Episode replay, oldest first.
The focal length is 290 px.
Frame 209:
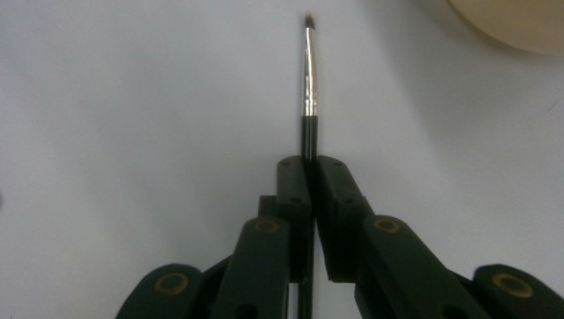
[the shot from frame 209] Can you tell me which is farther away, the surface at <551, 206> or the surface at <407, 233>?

surface at <551, 206>

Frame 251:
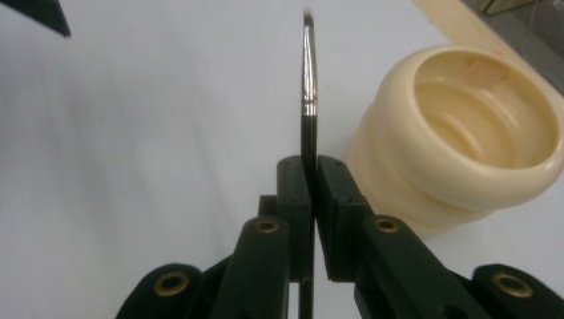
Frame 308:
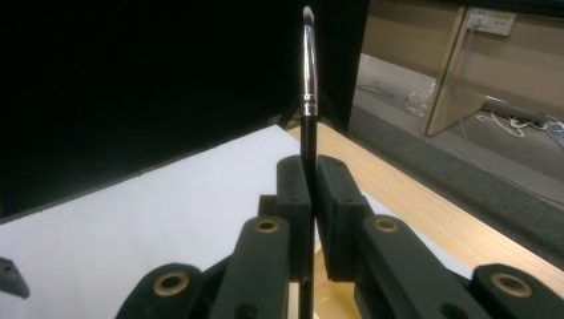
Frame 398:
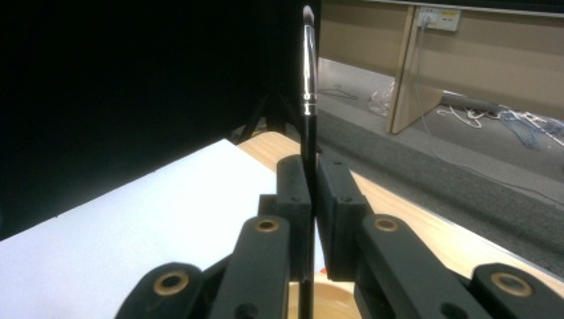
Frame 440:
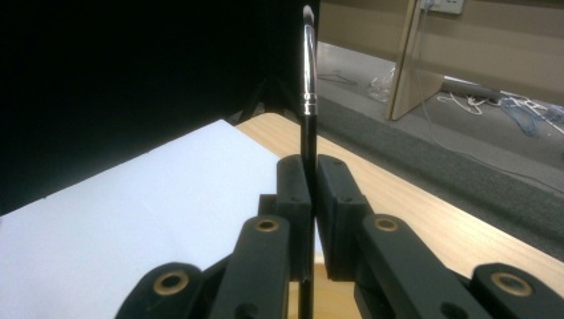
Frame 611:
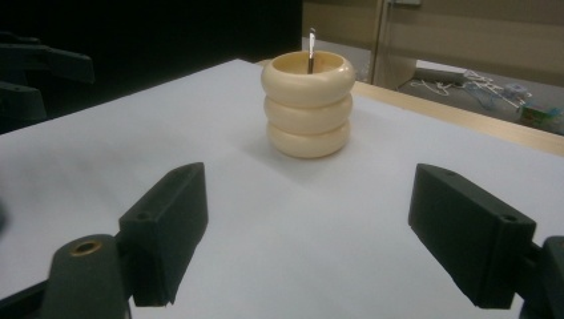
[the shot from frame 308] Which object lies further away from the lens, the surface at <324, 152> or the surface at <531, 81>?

surface at <531, 81>

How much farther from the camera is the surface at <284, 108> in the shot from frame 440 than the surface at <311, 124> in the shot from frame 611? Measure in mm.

1183

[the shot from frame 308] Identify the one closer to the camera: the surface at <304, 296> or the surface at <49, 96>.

surface at <304, 296>

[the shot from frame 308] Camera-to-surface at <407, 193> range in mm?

424

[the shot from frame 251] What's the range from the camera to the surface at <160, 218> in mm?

211

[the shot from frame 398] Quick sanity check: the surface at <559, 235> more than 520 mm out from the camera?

Yes.

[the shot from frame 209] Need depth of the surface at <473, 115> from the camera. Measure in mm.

112

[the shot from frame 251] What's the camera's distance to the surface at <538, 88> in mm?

163

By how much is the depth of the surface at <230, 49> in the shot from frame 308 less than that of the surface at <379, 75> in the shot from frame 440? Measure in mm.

1296

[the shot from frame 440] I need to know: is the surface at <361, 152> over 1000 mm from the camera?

Yes.

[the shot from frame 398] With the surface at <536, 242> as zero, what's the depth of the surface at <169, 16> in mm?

-349

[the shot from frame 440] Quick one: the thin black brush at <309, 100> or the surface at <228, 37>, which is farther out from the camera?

surface at <228, 37>

